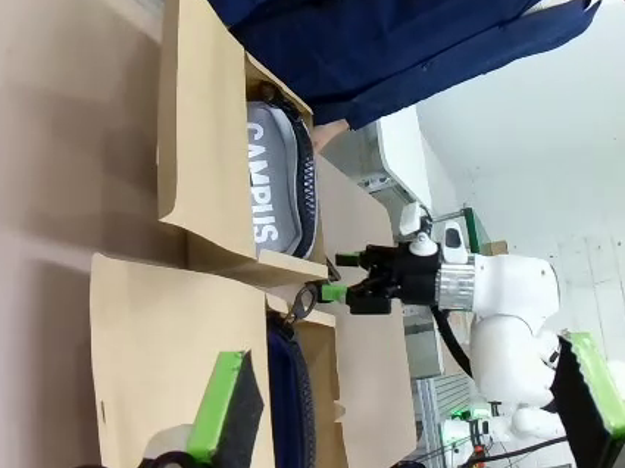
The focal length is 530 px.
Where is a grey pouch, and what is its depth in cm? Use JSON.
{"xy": [281, 158], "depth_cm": 59.9}
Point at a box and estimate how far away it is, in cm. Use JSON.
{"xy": [209, 78], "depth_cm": 45.0}
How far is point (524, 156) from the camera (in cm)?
389.3
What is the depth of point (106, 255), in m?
0.423
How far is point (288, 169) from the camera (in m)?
0.610
